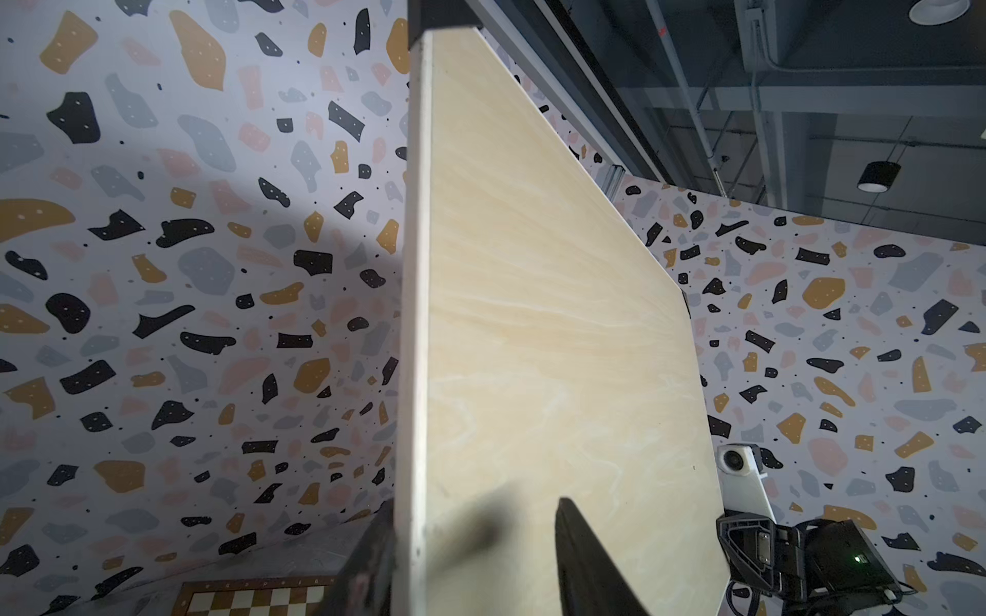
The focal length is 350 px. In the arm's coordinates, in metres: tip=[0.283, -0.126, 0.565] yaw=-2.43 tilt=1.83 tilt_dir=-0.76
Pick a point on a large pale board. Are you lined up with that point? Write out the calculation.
Large pale board: pixel (552, 403)
Spot straight below the gripper: (487, 516)
Error right in the image: about 0.020 m
Error up in the image: about 0.043 m
Image right, in the arm's axes = (cos(yaw), sin(yaw)) = (cos(-2.43), sin(-2.43)) = (-0.757, -0.653)
Image up, in the arm's axes = (-sin(yaw), cos(yaw)) = (0.653, -0.757)
Move = error right * image right + error up * image up = 0.020 * (-0.757, -0.653) + 0.043 * (0.653, -0.757) = (0.013, -0.046) m
Target = tip + move = (0.283, -0.126) + (0.013, -0.046) = (0.296, -0.172) m
Distance to move = sqrt(0.013^2 + (-0.046)^2) = 0.048 m
Lined up (within 0.02 m)? 0.048 >= 0.02, so no
